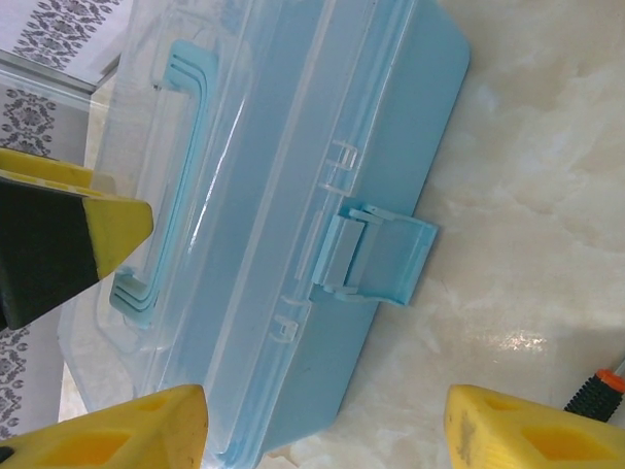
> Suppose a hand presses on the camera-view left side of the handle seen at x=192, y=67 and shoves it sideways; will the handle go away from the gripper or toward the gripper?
toward the gripper
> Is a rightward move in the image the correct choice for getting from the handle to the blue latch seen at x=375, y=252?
yes
